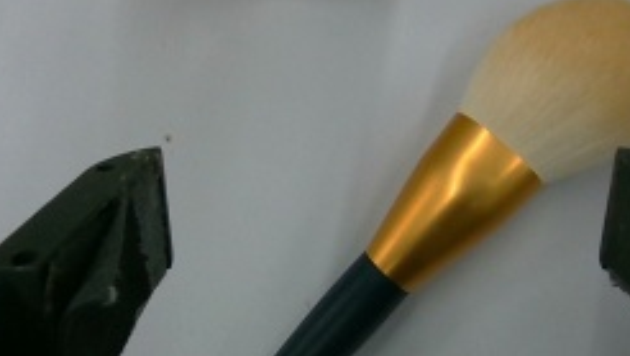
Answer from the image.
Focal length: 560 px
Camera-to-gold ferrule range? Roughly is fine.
139 millimetres
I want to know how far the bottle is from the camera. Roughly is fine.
I don't see any bottle in this image.
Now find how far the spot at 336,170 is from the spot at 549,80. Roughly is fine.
66 millimetres
